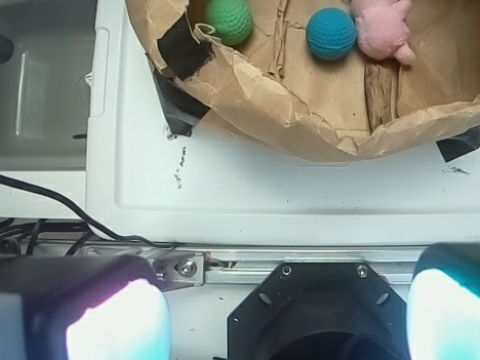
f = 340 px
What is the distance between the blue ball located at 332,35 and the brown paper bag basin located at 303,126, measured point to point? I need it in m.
approx 0.127m

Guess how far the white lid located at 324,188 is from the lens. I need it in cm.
28.3cm or so.

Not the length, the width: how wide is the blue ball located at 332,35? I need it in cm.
Around 4.1cm, I'd say.

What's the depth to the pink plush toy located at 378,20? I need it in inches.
Depth: 10.3in.

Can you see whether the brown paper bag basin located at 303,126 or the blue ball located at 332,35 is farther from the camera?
It's the blue ball.

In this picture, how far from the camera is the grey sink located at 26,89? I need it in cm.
Approximately 31.1cm.

